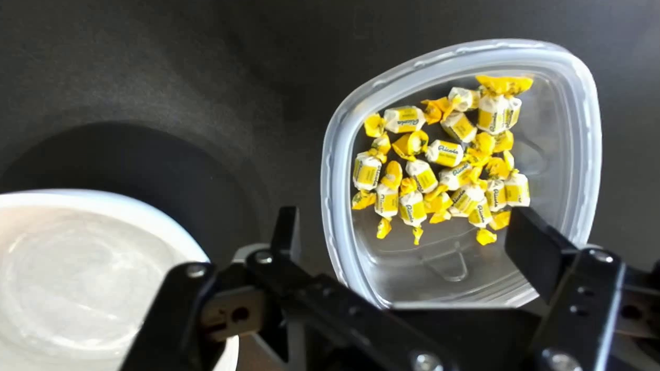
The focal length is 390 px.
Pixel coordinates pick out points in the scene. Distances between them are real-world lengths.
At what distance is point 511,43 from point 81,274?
282mm

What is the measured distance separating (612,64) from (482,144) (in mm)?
123

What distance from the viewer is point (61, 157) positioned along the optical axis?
222 millimetres

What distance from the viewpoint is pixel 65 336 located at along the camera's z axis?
0.247m

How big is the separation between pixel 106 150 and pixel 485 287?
27.6 centimetres

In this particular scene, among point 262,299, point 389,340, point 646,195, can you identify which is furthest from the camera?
point 646,195

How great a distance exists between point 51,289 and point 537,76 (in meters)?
0.320

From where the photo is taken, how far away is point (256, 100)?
9.30 inches

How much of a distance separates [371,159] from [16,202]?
0.181m

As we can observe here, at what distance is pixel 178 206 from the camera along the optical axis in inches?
9.68

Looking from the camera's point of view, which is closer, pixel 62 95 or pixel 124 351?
pixel 62 95

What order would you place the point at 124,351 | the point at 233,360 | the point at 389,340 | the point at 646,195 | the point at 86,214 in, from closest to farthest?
the point at 389,340
the point at 233,360
the point at 86,214
the point at 124,351
the point at 646,195

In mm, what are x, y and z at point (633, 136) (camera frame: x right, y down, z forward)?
(245, -40, 310)

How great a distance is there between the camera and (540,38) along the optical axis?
26.5 cm

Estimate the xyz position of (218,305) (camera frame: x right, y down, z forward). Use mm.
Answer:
(-31, 33, 108)

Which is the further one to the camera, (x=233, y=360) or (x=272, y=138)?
(x=272, y=138)

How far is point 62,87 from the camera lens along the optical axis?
21.2cm

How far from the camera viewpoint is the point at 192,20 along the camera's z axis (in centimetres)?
21.5

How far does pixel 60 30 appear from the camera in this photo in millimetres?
204

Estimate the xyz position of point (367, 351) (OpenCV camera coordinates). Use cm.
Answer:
(0.7, 3.2, 7.3)

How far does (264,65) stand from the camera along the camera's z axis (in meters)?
0.231

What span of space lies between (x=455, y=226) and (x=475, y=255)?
0.032 meters

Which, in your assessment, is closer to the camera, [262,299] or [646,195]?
[262,299]
